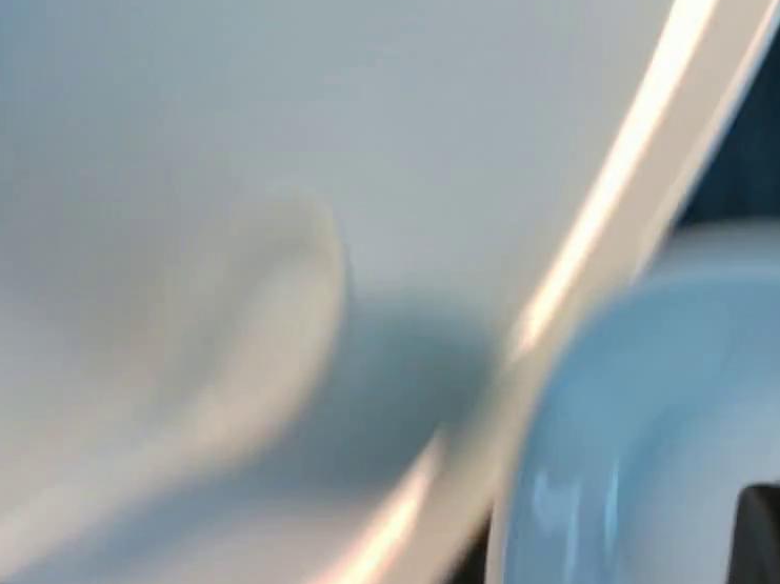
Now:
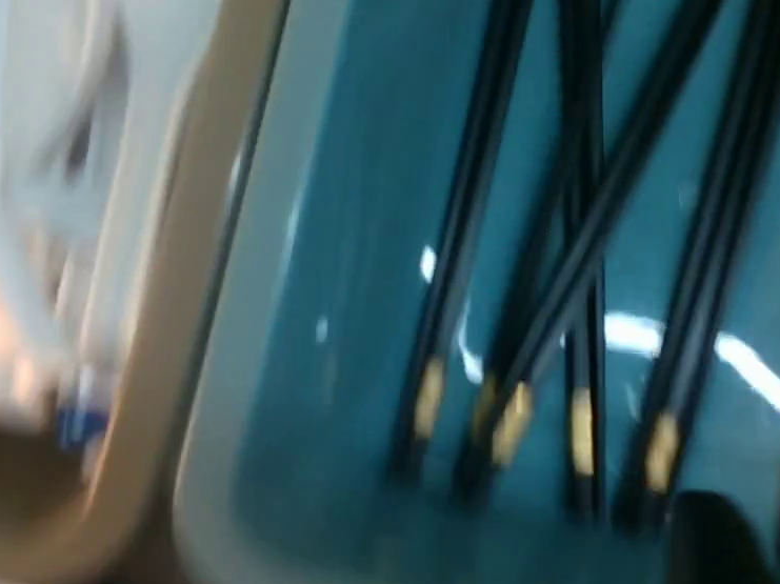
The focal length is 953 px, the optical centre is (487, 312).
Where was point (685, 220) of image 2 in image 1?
out of view
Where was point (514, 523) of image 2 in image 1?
out of view
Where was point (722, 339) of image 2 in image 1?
out of view
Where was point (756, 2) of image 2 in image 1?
out of view
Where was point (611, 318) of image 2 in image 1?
out of view
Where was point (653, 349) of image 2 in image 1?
out of view
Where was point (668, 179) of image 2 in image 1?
out of view
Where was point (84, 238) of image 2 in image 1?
out of view
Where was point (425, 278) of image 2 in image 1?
out of view
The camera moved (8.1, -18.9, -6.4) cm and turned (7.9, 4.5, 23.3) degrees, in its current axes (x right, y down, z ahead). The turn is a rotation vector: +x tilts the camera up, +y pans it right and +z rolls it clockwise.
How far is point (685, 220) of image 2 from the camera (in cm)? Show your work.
Same point in image 1: out of view, so can't triangulate
Estimated depth ≈ 29.6 cm
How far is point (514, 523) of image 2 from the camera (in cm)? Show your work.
Same point in image 1: out of view, so can't triangulate
Estimated depth ≈ 27.4 cm
